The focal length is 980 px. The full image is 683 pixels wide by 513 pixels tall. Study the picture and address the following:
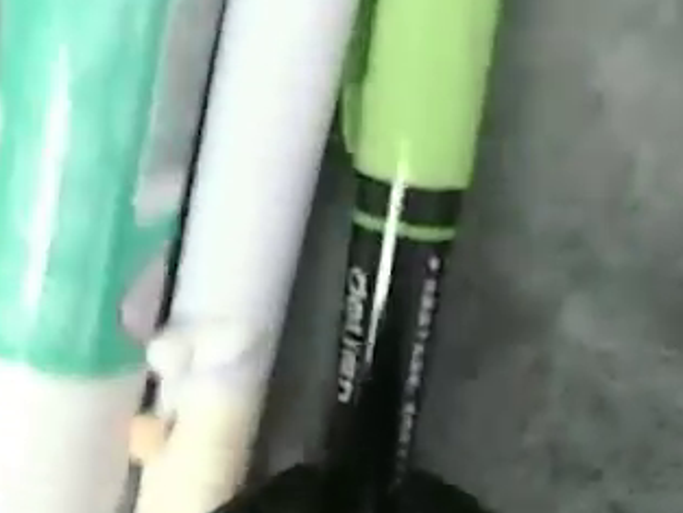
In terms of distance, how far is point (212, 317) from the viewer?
0.113 metres

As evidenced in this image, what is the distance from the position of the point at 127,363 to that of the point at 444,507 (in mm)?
40

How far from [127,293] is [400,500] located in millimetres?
40

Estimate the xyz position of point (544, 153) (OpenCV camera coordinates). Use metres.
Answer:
(0.024, -0.012, 0.116)

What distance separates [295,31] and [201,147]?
0.054 feet

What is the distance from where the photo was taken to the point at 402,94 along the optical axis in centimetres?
10.7

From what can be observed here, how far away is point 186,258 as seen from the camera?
11.2 centimetres

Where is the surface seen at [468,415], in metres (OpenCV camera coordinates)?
(0.016, 0.020, 0.125)

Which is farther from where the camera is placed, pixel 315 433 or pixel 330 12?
pixel 315 433

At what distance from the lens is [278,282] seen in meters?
0.113

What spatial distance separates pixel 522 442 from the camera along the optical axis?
0.125 meters

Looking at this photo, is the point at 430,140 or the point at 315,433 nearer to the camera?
the point at 430,140

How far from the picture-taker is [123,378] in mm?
113

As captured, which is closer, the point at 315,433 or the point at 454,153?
the point at 454,153

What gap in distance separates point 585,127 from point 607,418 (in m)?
0.037

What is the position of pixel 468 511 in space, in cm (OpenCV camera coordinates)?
(1.5, 3.0, 11.4)

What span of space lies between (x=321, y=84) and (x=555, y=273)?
0.121ft

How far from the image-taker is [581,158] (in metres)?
0.115

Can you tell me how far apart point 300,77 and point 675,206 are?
0.154 ft

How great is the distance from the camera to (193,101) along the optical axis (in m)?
0.107

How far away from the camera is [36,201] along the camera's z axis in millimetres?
104
